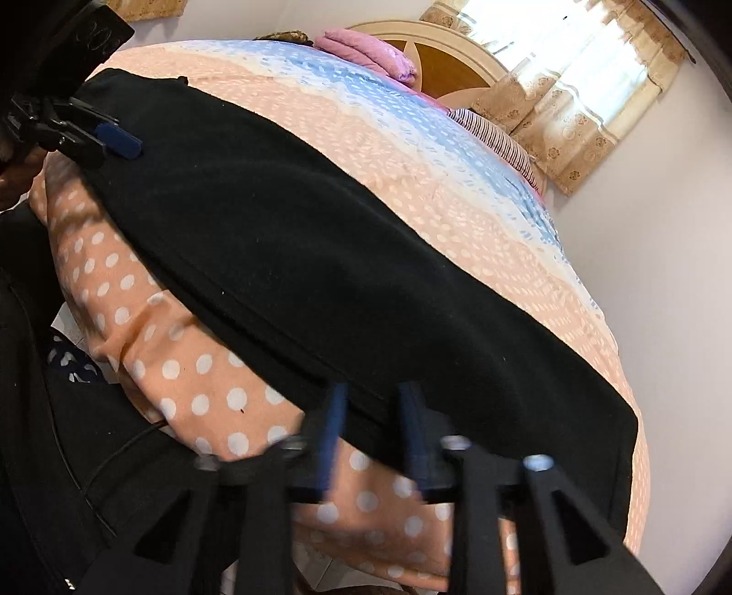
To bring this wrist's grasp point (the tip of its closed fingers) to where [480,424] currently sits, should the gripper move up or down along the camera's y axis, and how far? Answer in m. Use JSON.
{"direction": "down", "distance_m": 0.022}

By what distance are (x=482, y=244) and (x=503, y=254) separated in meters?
0.04

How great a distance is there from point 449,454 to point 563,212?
2.04m

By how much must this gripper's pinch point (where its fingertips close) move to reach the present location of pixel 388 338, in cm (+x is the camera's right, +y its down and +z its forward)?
(0.8, -2.5, 0.5)

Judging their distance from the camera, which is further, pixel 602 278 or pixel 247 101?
pixel 602 278

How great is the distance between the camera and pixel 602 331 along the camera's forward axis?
41.5 cm

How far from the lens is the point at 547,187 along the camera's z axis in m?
1.42

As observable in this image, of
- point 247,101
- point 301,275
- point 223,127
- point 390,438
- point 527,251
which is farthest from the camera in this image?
point 527,251

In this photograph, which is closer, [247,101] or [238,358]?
[238,358]

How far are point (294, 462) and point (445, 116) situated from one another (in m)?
1.45

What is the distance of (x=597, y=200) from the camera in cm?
129.3

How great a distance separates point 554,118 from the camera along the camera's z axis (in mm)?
1088

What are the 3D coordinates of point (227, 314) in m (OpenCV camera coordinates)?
(-0.064, 0.000, 0.116)

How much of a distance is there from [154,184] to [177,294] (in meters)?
0.10

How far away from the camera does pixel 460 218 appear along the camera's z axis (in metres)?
0.33

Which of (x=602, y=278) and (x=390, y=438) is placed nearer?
(x=390, y=438)

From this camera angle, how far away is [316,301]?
0.13 m

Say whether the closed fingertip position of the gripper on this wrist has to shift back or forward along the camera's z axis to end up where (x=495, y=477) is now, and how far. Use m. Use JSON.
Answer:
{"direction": "back", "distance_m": 0.073}

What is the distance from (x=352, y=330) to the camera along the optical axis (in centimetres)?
13.2

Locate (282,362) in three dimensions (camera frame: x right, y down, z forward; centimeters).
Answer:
(-3.7, 2.0, 11.7)

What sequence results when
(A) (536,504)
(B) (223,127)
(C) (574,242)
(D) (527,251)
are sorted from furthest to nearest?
(C) (574,242)
(D) (527,251)
(B) (223,127)
(A) (536,504)

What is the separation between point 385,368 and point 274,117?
0.34m

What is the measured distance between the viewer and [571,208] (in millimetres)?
1427

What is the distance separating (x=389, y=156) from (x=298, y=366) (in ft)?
1.16

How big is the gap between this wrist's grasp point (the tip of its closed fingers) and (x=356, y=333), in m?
0.03

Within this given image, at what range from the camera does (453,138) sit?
726 millimetres

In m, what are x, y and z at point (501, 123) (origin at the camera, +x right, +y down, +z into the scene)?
(0.792, -1.145, 1.256)
